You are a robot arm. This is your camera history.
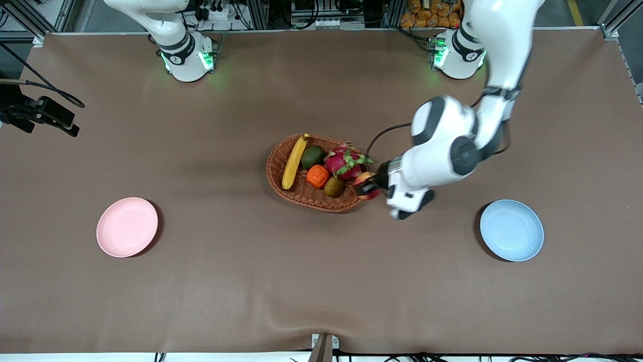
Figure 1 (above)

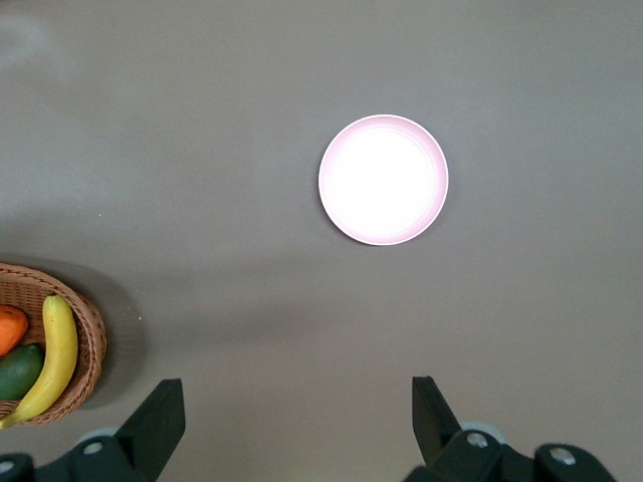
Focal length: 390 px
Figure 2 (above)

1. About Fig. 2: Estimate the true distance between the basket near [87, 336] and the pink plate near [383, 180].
19.7 inches
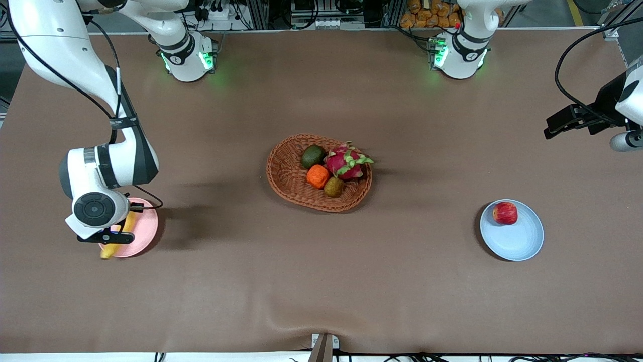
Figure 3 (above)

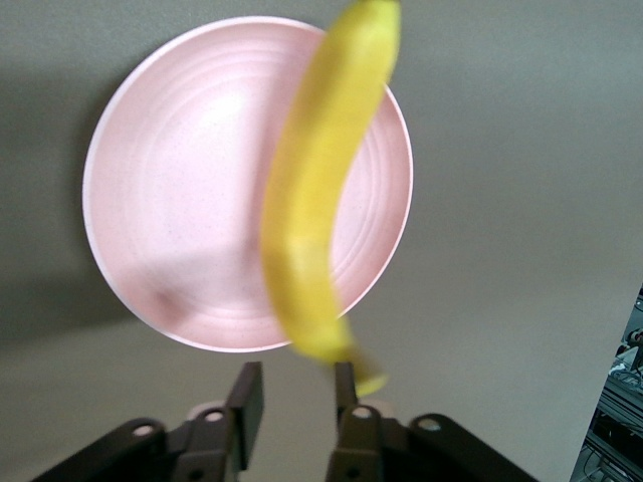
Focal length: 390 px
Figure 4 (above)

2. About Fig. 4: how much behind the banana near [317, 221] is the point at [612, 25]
6.0 inches
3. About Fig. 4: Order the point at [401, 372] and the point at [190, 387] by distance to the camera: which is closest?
the point at [190, 387]
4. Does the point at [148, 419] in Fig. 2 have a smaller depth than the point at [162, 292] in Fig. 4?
yes
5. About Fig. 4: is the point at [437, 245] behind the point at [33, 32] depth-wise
yes
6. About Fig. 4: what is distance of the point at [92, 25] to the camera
7.1 inches
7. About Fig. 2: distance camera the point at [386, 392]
25.5 inches
